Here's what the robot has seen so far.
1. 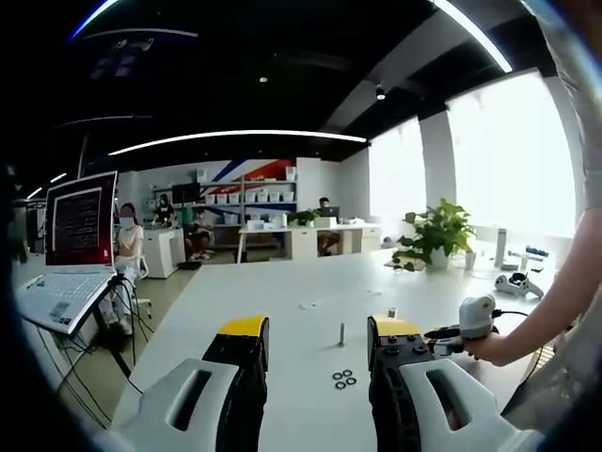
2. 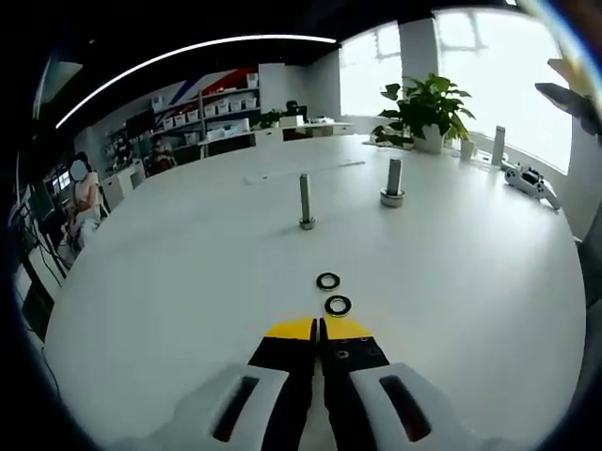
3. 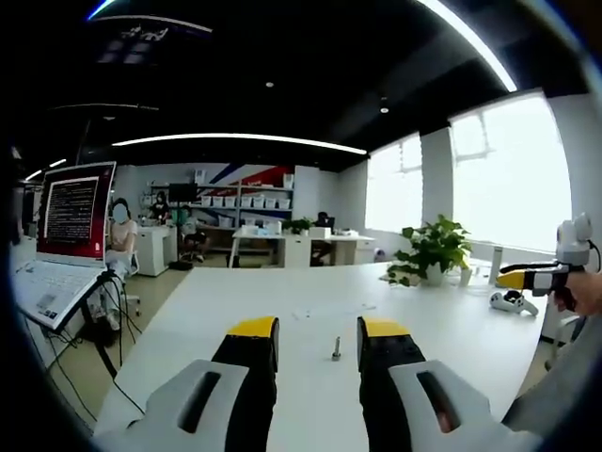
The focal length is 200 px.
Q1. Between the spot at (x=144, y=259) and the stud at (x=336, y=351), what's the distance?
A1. Roughly 3724 mm in a straight line.

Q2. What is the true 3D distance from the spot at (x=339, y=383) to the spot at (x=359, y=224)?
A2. Close to 4901 mm.

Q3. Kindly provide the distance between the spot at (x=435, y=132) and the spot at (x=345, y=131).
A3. 2031 mm or so.

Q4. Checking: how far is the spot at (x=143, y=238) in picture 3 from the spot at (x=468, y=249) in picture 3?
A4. That's roughly 4138 mm.

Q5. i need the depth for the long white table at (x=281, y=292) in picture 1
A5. Around 686 mm.

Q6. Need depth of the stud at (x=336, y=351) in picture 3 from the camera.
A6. Close to 359 mm.

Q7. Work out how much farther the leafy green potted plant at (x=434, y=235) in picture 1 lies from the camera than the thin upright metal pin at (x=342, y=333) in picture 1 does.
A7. Roughly 414 mm farther from the camera.

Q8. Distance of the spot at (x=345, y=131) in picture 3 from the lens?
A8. Roughly 3976 mm.

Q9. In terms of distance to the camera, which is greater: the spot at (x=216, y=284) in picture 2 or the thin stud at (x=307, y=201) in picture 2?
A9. The thin stud at (x=307, y=201) in picture 2 is deeper.

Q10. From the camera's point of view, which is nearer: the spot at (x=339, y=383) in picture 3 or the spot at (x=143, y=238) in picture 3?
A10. The spot at (x=339, y=383) in picture 3 is closer.

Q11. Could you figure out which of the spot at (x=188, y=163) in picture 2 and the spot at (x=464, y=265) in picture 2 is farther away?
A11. The farther one is the spot at (x=188, y=163) in picture 2.

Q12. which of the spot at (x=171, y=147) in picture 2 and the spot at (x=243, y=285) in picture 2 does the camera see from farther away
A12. My answer is the spot at (x=171, y=147) in picture 2.

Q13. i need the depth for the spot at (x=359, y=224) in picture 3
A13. 5029 mm.

